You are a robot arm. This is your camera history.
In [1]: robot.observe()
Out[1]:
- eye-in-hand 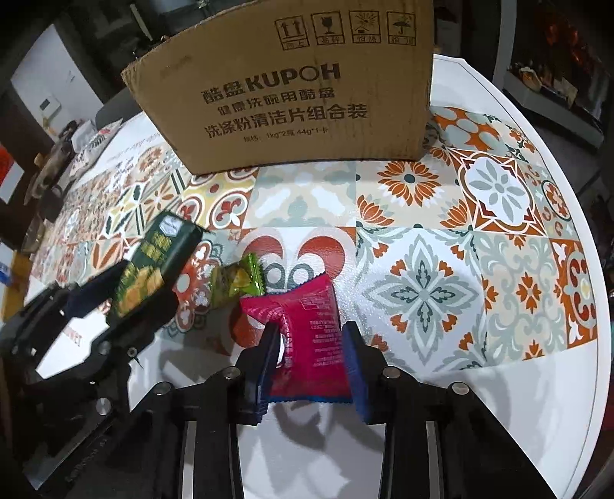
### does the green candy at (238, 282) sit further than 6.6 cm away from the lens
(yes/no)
yes

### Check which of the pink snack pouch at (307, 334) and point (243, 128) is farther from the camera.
point (243, 128)

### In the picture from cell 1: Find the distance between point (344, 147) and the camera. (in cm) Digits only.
18.0

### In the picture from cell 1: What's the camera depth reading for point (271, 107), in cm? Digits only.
14.7

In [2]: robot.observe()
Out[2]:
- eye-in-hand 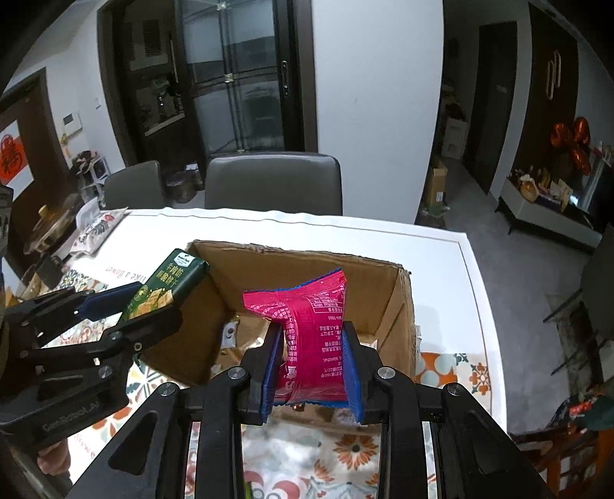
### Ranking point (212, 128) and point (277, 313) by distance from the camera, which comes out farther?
point (212, 128)

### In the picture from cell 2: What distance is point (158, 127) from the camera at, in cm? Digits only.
160.5

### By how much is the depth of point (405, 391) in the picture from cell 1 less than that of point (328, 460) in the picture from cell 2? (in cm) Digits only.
14.2

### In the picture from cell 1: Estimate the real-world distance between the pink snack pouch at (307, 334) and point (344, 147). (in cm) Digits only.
15.2

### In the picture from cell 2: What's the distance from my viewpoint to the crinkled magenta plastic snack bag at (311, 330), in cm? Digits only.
10.5

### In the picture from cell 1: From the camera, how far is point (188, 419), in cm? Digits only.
6.2

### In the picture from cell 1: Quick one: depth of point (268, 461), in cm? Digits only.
11.3

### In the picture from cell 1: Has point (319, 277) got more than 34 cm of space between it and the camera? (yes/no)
no

